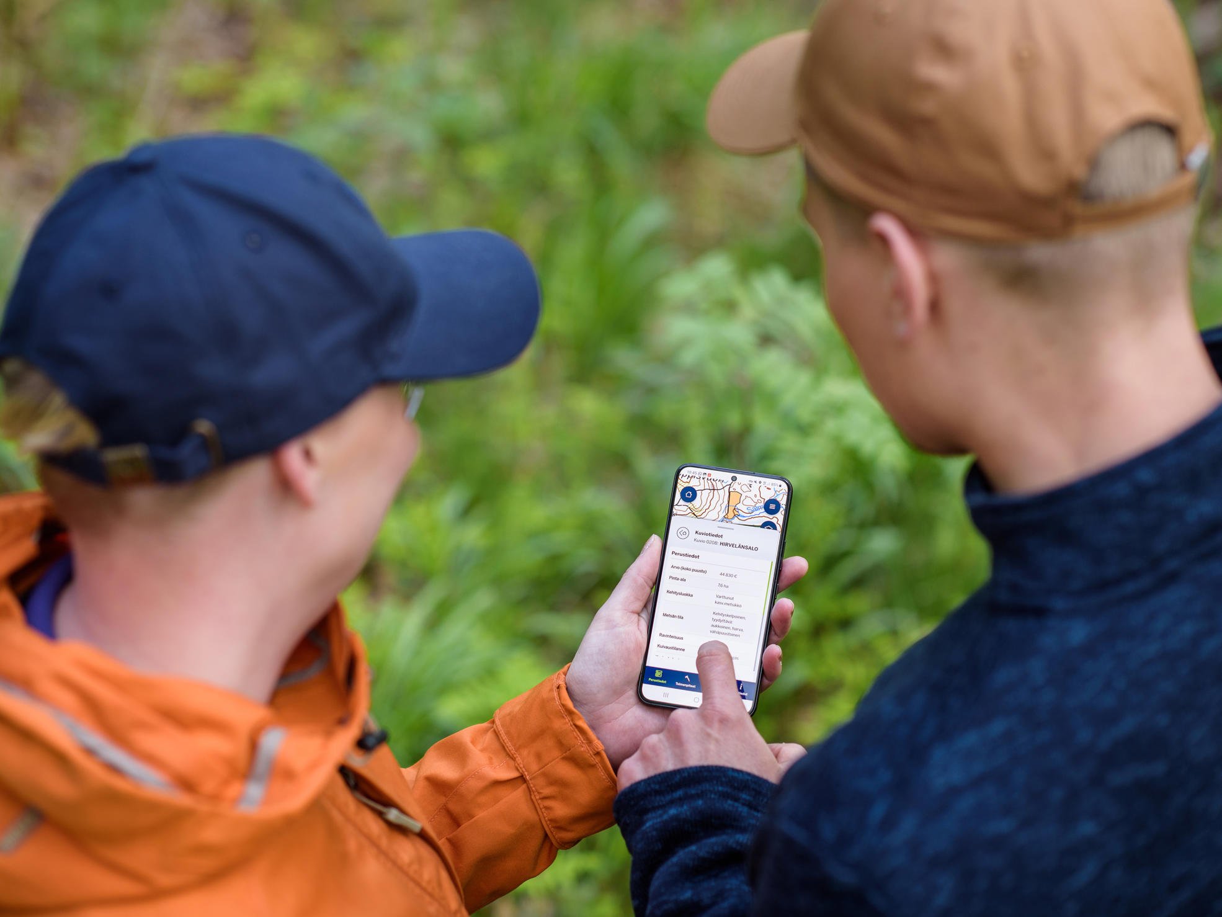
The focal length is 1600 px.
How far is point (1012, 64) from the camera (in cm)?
71.9
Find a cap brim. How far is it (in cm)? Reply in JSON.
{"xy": [466, 304], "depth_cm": 80.7}
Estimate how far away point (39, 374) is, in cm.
70.6
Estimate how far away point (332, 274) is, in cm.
72.4
